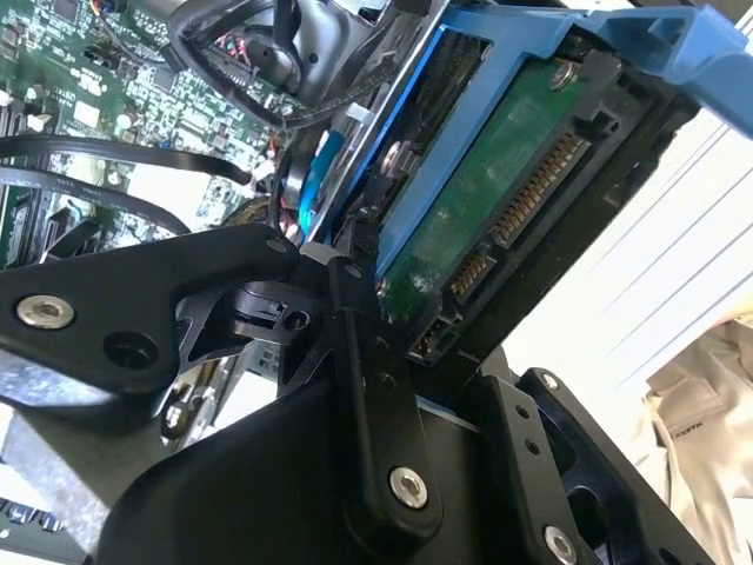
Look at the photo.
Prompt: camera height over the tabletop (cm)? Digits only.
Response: 31.5

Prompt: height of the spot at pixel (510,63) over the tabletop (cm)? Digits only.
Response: 19.5

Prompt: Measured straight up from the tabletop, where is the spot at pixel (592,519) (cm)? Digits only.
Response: 26.4

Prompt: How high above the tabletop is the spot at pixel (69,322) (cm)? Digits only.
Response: 26.3

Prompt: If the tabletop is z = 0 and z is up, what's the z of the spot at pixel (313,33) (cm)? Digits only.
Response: 0.0

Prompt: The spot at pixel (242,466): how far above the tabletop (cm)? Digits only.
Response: 27.6

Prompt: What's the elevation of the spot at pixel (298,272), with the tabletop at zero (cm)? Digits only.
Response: 22.0

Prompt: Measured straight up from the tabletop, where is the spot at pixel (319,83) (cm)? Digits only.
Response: 0.0

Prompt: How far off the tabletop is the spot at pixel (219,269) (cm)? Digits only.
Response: 23.7

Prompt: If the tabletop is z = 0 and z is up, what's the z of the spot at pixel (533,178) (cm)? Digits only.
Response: 22.7

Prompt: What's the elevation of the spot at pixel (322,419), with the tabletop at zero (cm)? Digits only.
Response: 26.3

